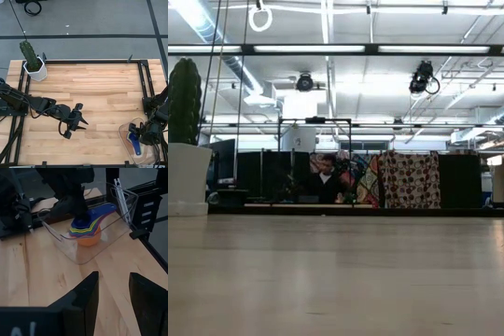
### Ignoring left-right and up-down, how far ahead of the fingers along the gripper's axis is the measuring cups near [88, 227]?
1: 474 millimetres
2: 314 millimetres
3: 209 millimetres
2

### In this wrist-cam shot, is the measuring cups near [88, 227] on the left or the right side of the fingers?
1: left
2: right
1

